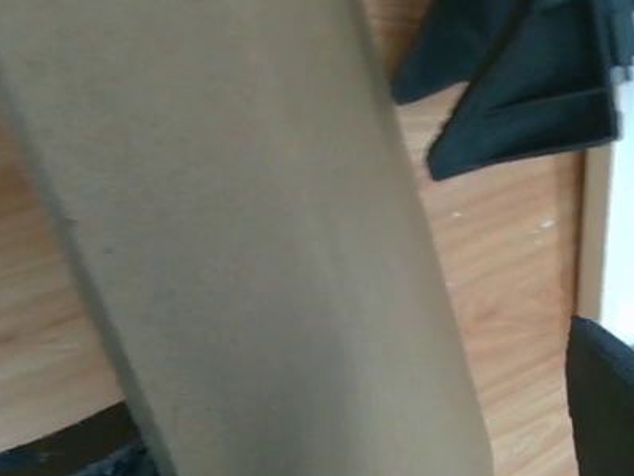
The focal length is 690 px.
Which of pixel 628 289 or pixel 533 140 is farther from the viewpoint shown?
pixel 628 289

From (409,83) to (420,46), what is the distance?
0.02m

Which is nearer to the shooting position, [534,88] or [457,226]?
[534,88]

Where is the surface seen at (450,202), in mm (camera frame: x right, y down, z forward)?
(77, -20, 387)

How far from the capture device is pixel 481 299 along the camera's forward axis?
40.0cm

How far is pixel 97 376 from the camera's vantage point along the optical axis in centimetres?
32.1

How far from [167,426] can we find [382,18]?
312 mm

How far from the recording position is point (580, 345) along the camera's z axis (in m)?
0.13

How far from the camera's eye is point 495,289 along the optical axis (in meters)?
0.40

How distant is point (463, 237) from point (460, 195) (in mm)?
24

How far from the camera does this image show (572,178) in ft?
1.38

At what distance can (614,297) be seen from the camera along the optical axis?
16.69 inches

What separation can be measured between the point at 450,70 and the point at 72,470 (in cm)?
31.7

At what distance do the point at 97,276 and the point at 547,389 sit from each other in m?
0.39

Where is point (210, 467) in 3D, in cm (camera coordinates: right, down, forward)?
(-1.3, 2.9, 9.0)

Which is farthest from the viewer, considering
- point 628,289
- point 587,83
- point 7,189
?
point 628,289

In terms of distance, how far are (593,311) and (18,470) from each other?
1.317 ft

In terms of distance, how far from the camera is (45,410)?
0.31 meters

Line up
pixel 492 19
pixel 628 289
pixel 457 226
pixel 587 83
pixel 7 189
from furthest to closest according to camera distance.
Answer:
pixel 628 289 → pixel 457 226 → pixel 492 19 → pixel 7 189 → pixel 587 83

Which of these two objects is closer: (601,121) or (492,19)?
(601,121)

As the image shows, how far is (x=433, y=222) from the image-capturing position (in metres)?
0.38

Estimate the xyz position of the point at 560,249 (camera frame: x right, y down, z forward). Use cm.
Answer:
(15.6, 0.8, 42.2)

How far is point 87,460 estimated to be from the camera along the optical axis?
7.6cm
